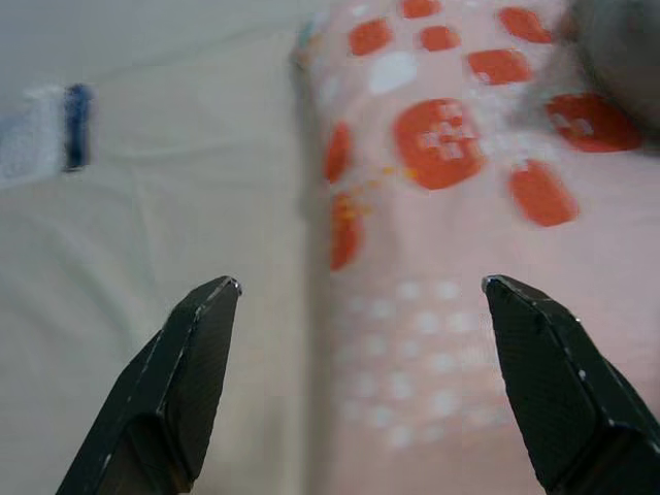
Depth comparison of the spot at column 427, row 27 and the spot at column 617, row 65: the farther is the spot at column 427, row 27.
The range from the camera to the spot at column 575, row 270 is 26.5cm.
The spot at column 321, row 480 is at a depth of 30.3cm.
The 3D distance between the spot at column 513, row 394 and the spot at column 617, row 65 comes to 28.7cm.
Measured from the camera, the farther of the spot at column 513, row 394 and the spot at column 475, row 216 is the spot at column 475, row 216.
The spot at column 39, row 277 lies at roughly 53.9cm from the camera.
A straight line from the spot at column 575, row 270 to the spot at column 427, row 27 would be 29.4cm long.
